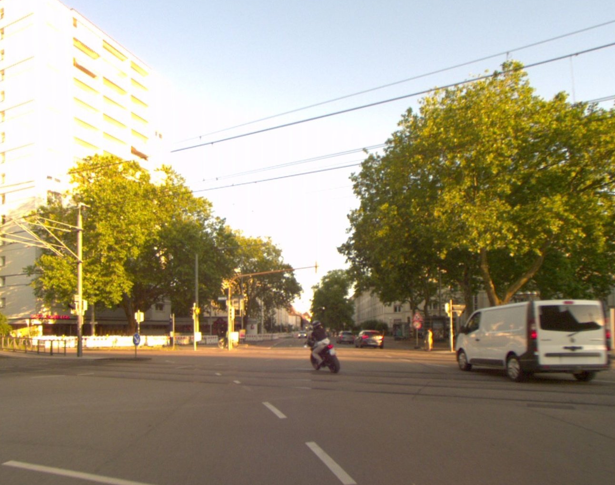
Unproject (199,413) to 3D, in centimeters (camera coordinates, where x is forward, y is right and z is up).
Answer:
(754, -204, -317)

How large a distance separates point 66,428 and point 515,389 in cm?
963

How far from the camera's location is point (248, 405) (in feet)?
27.2

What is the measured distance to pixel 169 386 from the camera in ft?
35.8

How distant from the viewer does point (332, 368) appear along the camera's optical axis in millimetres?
12686

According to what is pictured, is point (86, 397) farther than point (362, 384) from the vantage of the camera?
No

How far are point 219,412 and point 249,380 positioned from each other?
473 cm

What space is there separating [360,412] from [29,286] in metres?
57.9

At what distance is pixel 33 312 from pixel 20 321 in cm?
225

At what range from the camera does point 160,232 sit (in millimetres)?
43571

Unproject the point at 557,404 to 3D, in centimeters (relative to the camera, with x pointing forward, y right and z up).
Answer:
(802, 467, -305)

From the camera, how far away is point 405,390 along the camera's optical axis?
33.3 ft

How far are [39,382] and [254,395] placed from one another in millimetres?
7679

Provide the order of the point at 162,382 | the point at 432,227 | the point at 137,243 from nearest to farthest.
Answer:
the point at 162,382 < the point at 432,227 < the point at 137,243

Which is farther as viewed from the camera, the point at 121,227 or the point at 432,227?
the point at 121,227

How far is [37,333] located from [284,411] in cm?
4938

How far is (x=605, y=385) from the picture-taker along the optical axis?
9690 mm

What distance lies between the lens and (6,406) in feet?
28.0

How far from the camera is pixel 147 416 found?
7.36 metres

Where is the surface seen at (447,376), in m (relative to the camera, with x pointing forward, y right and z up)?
(12.80, 4.16, -4.05)

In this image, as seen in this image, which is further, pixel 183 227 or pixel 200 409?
pixel 183 227

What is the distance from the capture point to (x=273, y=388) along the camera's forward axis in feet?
34.2

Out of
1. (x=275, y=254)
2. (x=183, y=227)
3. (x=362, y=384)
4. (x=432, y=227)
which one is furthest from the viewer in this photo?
(x=275, y=254)
